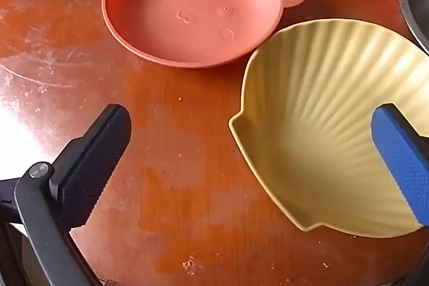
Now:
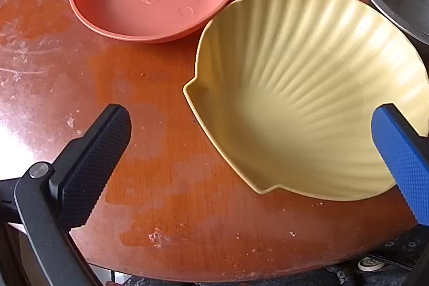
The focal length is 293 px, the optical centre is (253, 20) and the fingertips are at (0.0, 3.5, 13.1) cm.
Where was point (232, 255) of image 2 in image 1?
[266, 284]
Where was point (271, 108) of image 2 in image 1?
[313, 143]
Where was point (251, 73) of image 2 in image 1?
[294, 107]
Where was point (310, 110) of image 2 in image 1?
[350, 145]
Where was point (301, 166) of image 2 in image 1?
[340, 202]
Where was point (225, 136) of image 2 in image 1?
[269, 172]
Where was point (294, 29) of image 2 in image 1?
[337, 63]
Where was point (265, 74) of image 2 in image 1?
[307, 107]
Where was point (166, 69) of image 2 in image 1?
[206, 96]
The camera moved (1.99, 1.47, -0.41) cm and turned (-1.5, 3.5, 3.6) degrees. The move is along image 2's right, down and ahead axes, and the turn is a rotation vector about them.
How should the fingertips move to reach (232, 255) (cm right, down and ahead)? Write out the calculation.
Same point in image 1: (266, 284)
Lens distortion: too large to triangulate
Depth ≈ 11.8 cm
Right of the camera ≈ -1.1 cm
Down from the camera ≈ 12.4 cm
Offset = (right, down, depth) − fingertips = (-1.1, 12.4, 11.8) − (0.0, 3.5, 13.1) = (-1.1, 8.9, -1.3) cm
Between the fingers? no
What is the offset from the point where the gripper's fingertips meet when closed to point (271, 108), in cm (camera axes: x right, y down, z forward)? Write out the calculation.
Same point in image 1: (313, 143)
Lens distortion: too large to triangulate
Depth ≈ 17.5 cm
Right of the camera = (x − centre x) × depth / focal length = (271 − 253) × 17.5 / 293 = 1.1 cm
Down from the camera = (y − centre y) × depth / focal length = (108 − 20) × 17.5 / 293 = 5.3 cm
Offset = (right, down, depth) − fingertips = (1.1, 5.3, 17.5) − (0.0, 3.5, 13.1) = (1.1, 1.8, 4.4) cm
Between the fingers? no
